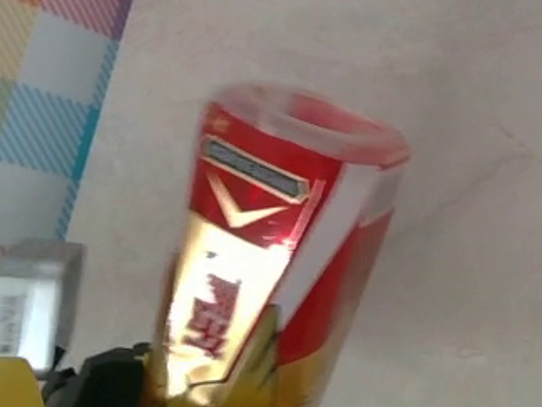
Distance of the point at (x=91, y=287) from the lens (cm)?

65.2 cm.

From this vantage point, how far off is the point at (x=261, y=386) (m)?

0.228 m.

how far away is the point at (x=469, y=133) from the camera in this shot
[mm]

348 mm.

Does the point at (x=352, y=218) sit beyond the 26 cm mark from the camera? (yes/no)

No.

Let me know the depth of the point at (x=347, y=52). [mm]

442 mm.

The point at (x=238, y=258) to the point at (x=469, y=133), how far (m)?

0.190 m.

